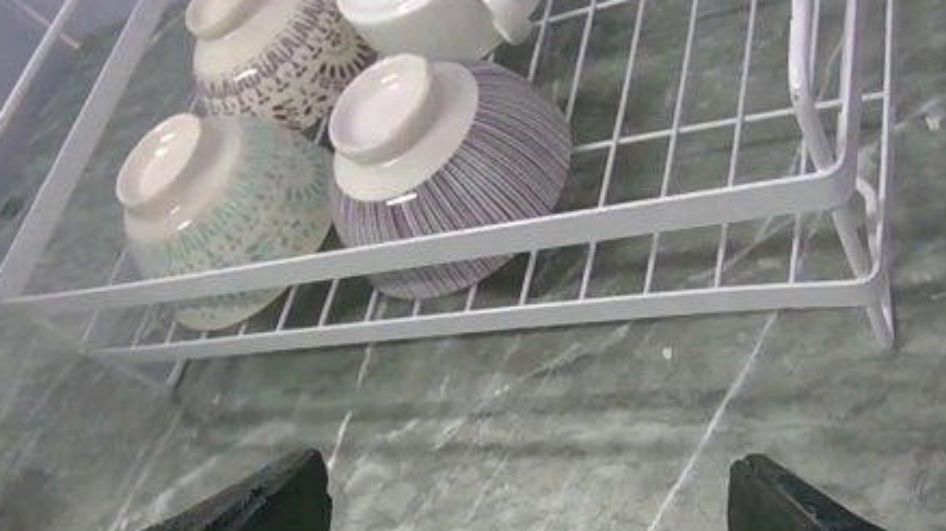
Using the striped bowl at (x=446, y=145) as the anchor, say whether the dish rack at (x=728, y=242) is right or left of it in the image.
right
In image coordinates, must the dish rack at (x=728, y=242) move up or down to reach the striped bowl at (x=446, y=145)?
up
